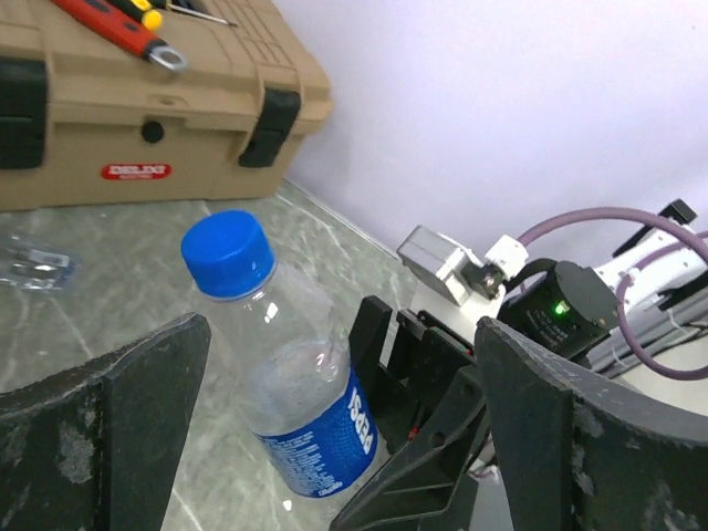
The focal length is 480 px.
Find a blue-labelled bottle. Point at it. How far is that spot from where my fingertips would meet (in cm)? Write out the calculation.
Where the fingertips would meet: at (339, 324), depth ≈ 14.9 cm
Blue-labelled bottle: at (268, 306), depth ≈ 18.6 cm
Forward = object depth − fingertip depth = 18.6 − 14.9 = 3.7 cm
Right of the fingertips ≈ -2.9 cm
Down from the fingertips ≈ -0.3 cm
Straight-line distance = √(forward² + right² + down²) = √(3.7² + (-2.9)² + (-0.3)²) = 4.7 cm
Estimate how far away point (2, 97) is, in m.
0.383
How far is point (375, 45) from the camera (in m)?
0.667
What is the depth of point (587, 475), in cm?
7.5
